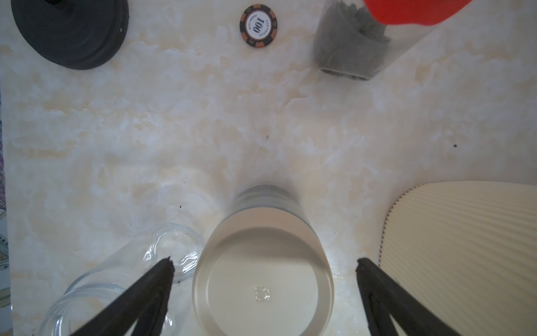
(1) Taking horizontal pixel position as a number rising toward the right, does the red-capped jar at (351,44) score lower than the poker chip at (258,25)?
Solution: no
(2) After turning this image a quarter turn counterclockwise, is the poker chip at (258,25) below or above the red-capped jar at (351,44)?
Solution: below
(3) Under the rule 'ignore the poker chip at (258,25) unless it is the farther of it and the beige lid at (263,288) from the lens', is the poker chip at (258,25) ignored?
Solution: no
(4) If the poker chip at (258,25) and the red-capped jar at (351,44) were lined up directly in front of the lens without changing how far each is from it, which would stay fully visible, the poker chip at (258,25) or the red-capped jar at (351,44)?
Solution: the red-capped jar
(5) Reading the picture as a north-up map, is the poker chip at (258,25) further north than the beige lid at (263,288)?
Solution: yes
